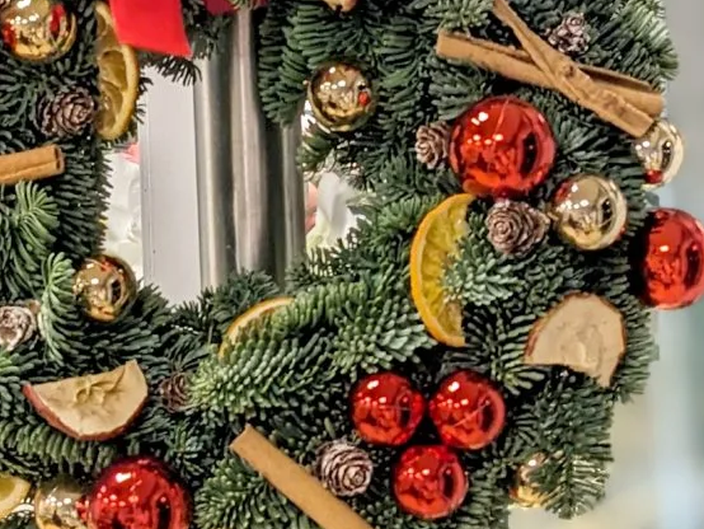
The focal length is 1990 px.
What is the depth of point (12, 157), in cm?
72.7
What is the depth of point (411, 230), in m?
0.729
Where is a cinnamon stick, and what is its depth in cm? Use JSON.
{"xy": [536, 74], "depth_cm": 71.9}
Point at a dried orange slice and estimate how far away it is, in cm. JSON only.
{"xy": [435, 266], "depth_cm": 71.4}
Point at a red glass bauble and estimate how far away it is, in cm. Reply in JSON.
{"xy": [139, 510], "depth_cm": 70.1}
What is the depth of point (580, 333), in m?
0.709
